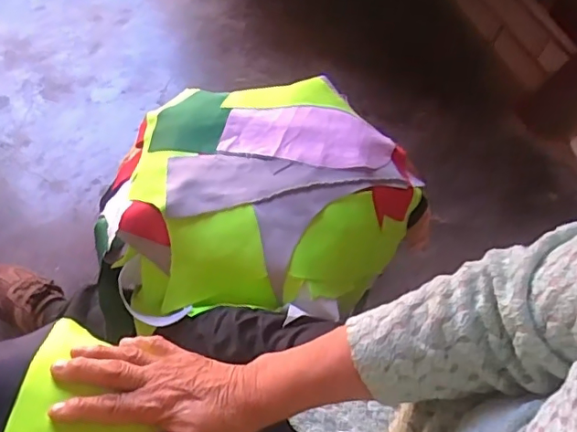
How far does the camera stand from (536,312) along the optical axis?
36.7 centimetres

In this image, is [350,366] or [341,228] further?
[341,228]

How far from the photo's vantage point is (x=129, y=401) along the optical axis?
0.41 meters

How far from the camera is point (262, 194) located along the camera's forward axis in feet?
2.21

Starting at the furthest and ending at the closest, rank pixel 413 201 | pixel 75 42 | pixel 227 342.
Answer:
pixel 75 42 → pixel 413 201 → pixel 227 342

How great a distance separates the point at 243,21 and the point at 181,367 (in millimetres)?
1354

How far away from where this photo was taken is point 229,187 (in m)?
0.67

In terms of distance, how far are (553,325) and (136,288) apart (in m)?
0.49

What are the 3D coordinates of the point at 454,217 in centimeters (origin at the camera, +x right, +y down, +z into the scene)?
(34.0, 0.3, 114.2)

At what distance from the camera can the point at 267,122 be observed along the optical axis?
0.74 meters

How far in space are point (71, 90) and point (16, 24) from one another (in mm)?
403

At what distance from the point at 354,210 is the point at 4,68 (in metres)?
1.07

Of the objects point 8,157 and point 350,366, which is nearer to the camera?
point 350,366

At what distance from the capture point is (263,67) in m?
1.49

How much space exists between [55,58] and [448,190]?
3.386ft

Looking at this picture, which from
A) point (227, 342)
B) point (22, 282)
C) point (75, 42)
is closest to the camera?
point (227, 342)

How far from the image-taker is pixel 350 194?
686mm

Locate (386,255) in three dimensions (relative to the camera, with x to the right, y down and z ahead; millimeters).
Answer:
(122, 50, 695)

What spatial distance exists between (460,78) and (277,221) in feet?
3.20

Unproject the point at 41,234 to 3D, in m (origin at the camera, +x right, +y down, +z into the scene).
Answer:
(-0.485, 0.036, 1.030)

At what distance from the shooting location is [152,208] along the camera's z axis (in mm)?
647

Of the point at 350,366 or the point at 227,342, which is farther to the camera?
the point at 227,342

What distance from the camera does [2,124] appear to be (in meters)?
1.19
